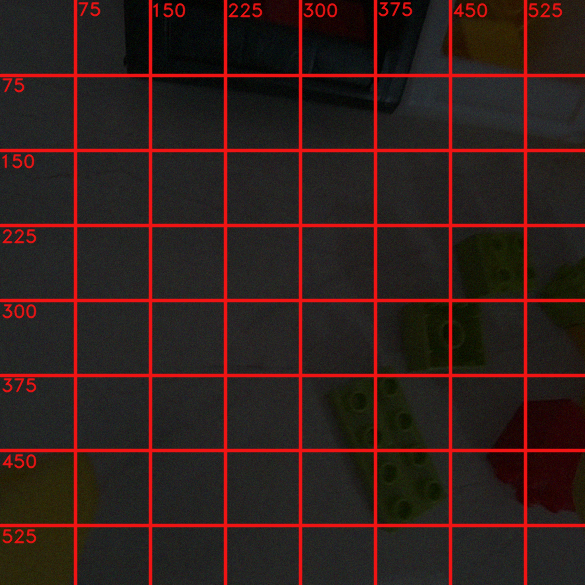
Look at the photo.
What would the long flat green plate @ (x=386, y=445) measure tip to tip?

About 6.1 centimeters.

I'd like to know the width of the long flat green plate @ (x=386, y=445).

About 3.1 centimeters.

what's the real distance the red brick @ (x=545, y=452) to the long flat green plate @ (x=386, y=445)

About 7.0 centimeters.

